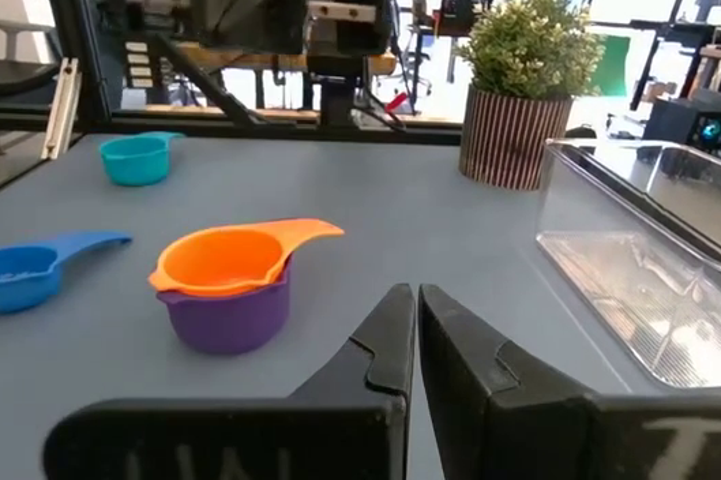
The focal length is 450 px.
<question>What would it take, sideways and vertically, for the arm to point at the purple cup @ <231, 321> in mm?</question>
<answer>99 to the left, 84 down</answer>
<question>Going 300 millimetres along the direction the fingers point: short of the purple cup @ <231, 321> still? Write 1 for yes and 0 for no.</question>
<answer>0</answer>
